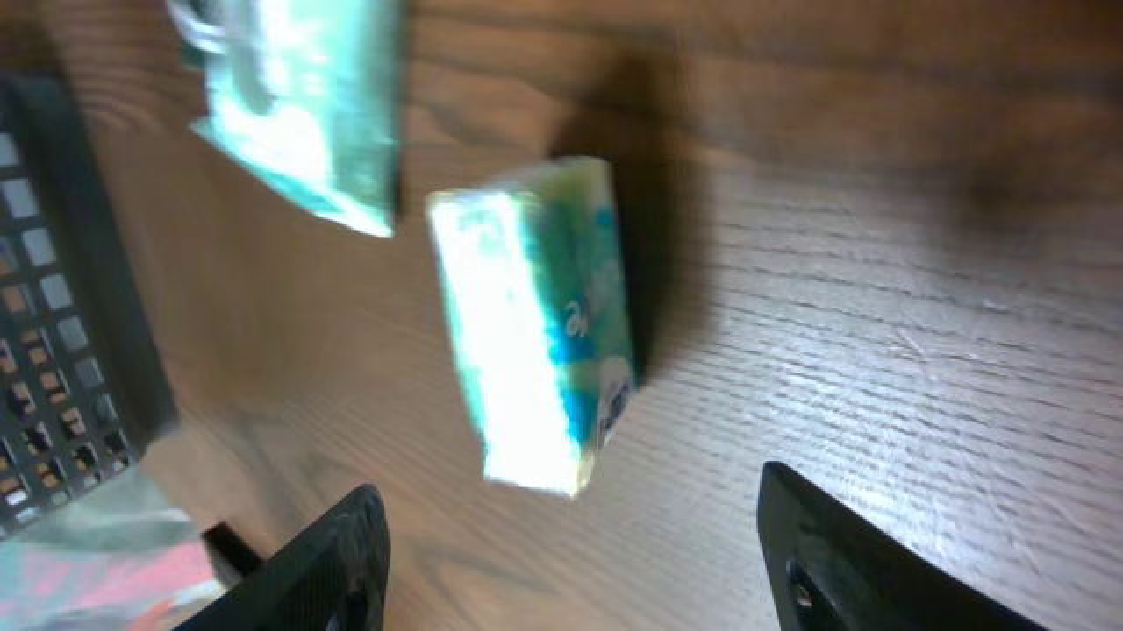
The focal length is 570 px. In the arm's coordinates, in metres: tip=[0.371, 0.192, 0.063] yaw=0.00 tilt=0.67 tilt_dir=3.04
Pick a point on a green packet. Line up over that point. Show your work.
Green packet: at (523, 228)
Where the gripper would land: (733, 365)
Error right in the image ≈ -0.032 m
Error up in the image ≈ 0.040 m
Image right, in the arm's axes = (cos(yaw), sin(yaw)) = (cos(0.00), sin(0.00)) = (1.000, 0.000)
Image up, in the arm's axes = (-sin(yaw), cos(yaw)) = (0.000, 1.000)
Move = error right × image right + error up × image up = -0.032 × (1.000, 0.000) + 0.040 × (0.000, 1.000) = (-0.032, 0.040) m
Goal = tip + move = (0.371, 0.192) + (-0.032, 0.040) = (0.339, 0.232) m
Length of the move = √((-0.032)² + 0.040²) = 0.051 m
Lined up already (within 0.02 m)? 0.051 ≥ 0.02, so no
